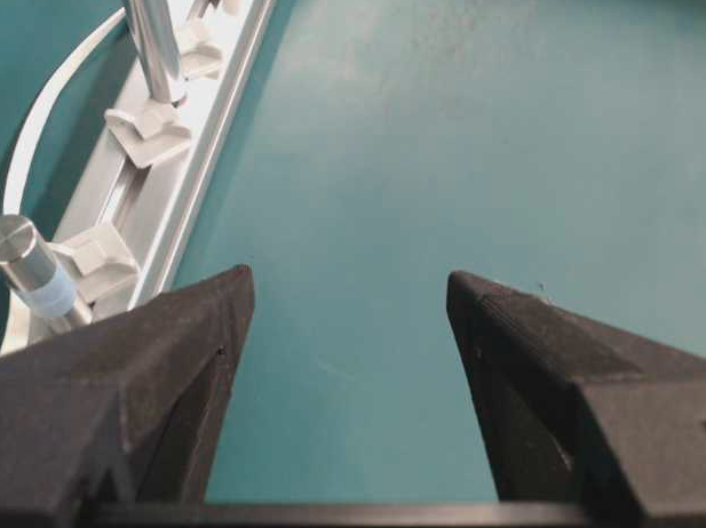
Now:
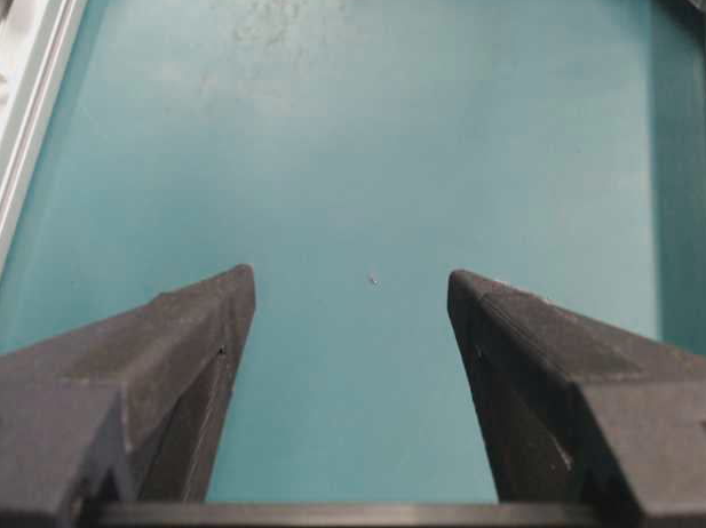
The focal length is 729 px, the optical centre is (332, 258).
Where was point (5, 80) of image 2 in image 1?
[218, 56]
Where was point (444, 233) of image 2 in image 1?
[613, 247]
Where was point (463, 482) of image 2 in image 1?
hidden
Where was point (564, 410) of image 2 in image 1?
on the gripper
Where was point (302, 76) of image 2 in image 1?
[477, 85]
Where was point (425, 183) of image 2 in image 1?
[594, 197]
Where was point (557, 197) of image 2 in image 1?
out of view
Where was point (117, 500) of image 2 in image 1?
on the gripper
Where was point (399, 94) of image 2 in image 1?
[570, 110]
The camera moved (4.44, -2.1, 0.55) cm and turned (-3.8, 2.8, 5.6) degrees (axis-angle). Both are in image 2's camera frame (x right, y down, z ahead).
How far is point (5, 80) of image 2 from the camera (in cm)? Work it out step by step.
Match in image 1: (218, 56)
Lens distortion: small
With the camera's turn undone = (218, 56) rotated by (3.8, -2.8, -5.6) degrees = (156, 15)
Disparity in x = 156 - 5 = 151 px
Pixels from centre = 156 - 332 = -176 px
Depth = (focal length * move right - pixels from centre * move ahead) / disparity = (729 * 4.44 - (-176) * 0.55) / 151 = (3236.76 - (-96.8)) / 151 = 3333.56 / 151 = 22.1 cm
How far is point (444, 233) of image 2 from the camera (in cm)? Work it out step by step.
Match in image 1: (613, 247)
Lens distortion: small
With the camera's turn undone = (613, 247) rotated by (3.8, -2.8, -5.6) degrees = (569, 174)
Disparity in x = 569 - 444 = 125 px
Pixels from centre = 569 - 332 = 237 px
Depth = (focal length * move right - pixels from centre * move ahead) / disparity = (729 * 4.44 - 237 * 0.55) / 125 = (3236.76 - 130.35) / 125 = 3106.41 / 125 = 24.9 cm
